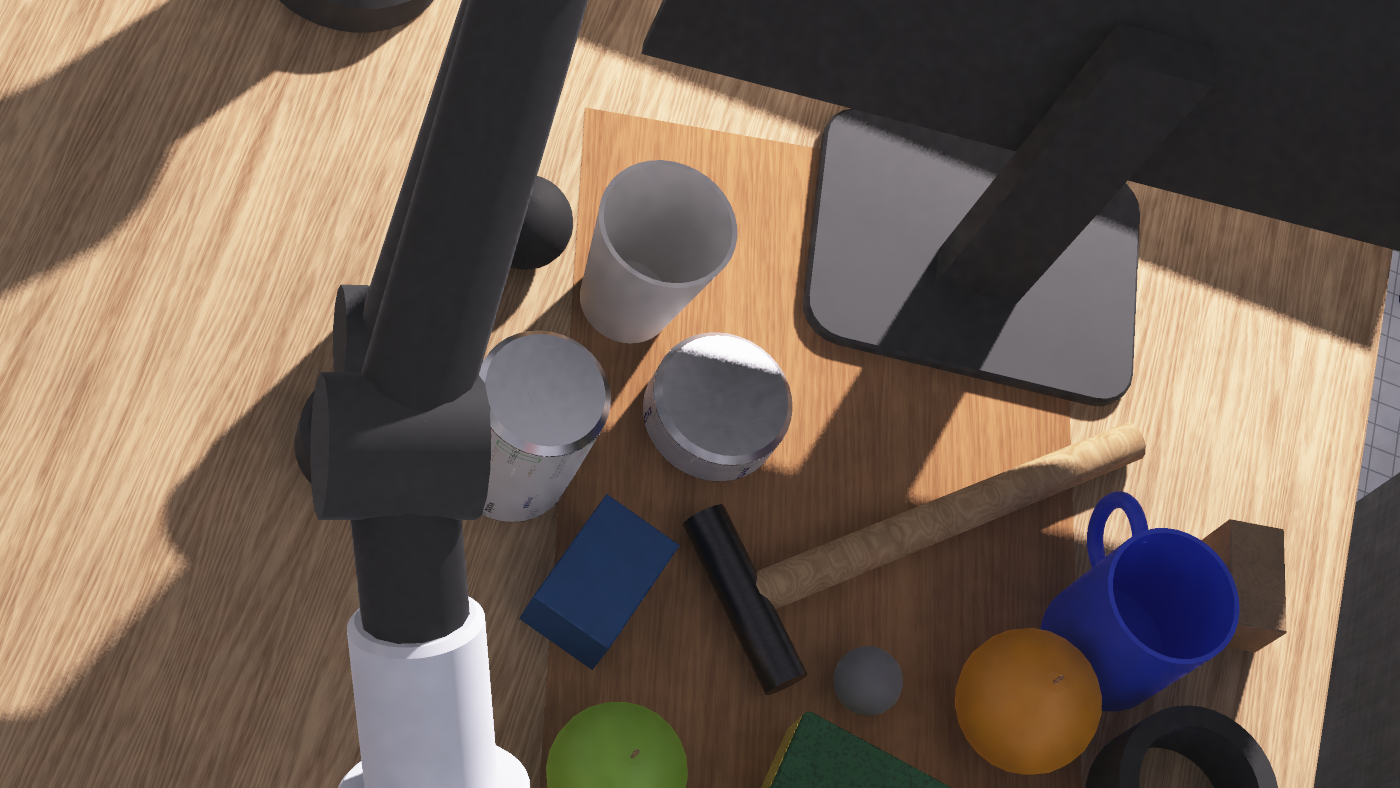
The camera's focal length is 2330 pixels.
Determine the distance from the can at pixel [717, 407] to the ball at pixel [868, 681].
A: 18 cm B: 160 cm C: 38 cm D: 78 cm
A
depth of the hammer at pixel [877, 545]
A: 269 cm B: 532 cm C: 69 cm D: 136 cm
D
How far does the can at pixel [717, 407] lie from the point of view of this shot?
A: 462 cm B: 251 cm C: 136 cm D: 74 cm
C
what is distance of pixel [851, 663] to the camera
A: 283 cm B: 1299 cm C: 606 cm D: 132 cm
D
